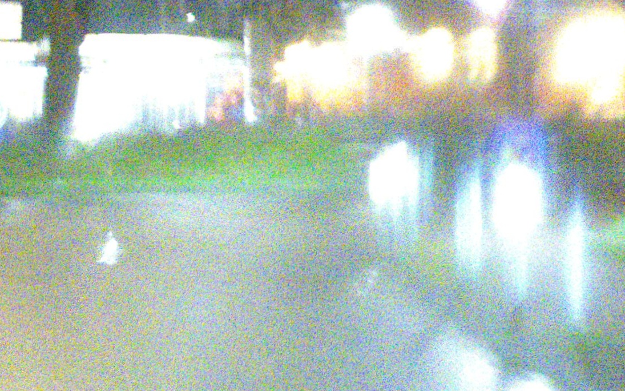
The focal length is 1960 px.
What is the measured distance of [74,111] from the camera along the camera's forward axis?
31834 millimetres

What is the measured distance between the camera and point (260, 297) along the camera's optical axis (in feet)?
46.8

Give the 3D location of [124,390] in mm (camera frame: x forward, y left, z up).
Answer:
(10014, 964, -988)

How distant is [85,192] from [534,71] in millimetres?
10432

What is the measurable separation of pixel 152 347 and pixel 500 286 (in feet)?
10.8

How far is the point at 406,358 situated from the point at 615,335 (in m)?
1.29

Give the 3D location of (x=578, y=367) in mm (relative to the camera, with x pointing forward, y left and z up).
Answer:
(10533, -1421, -908)

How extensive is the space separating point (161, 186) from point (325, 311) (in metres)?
18.1

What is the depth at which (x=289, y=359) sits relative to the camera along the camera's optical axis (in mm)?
11244

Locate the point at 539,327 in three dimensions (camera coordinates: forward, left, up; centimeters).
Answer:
(1374, -158, -91)

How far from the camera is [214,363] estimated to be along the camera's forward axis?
1092cm

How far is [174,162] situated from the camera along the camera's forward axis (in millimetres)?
31954

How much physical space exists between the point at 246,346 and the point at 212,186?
65.7 ft

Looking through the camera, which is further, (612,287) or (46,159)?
(46,159)

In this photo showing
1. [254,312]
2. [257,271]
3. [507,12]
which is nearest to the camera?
[254,312]

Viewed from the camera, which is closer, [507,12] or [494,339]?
[494,339]

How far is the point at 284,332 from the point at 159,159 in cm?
2000

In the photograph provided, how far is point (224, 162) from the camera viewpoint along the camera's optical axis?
3208 cm

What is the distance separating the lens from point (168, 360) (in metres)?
11.1

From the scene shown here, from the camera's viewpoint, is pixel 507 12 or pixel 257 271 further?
pixel 507 12

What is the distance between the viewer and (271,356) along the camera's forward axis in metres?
11.5

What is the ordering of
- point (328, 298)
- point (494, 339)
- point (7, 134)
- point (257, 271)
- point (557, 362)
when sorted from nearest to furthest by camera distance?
point (557, 362)
point (494, 339)
point (328, 298)
point (257, 271)
point (7, 134)

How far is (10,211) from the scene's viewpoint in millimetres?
31771
